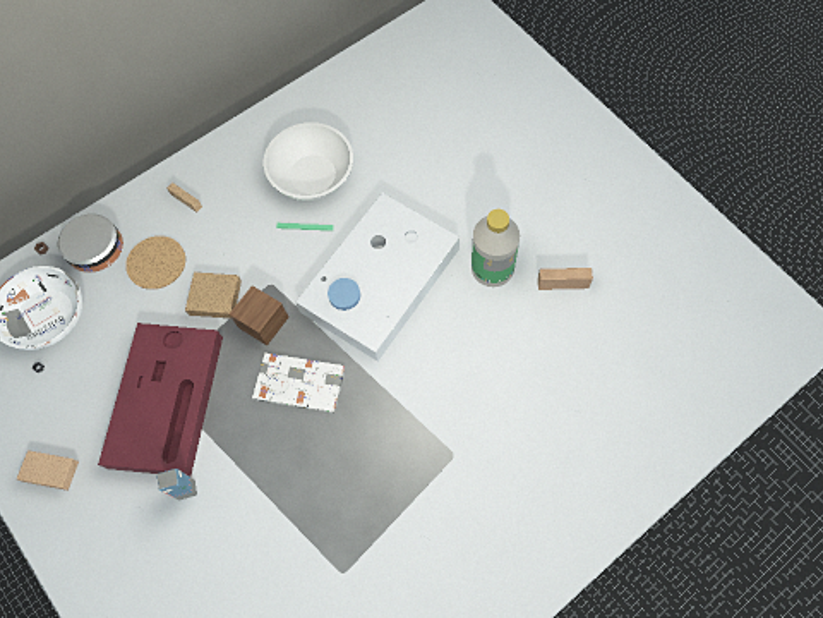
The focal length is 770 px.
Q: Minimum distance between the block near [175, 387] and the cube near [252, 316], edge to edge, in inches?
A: approx. 1 in
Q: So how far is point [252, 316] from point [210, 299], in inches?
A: approx. 4 in
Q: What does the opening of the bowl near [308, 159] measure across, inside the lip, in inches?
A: approx. 5 in
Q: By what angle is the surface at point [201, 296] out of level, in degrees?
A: approx. 0°
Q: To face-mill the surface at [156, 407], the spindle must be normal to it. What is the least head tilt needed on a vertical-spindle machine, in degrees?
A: approx. 0°
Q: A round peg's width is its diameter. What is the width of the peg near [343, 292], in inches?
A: approx. 2 in
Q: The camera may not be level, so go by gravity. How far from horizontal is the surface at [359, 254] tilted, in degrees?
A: approx. 0°
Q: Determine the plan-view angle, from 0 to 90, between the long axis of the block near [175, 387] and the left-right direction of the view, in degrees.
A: approx. 83°
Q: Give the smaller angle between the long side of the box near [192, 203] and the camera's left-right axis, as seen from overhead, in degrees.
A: approx. 37°
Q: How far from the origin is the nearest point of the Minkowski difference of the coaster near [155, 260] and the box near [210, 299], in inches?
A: approx. 1 in
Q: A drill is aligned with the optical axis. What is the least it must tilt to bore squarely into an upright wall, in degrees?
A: approx. 67°
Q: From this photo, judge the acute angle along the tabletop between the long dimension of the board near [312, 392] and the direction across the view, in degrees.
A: approx. 11°
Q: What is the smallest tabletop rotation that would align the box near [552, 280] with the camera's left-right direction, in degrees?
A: approx. 1°
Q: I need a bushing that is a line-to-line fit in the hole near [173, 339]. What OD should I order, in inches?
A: approx. 1 in
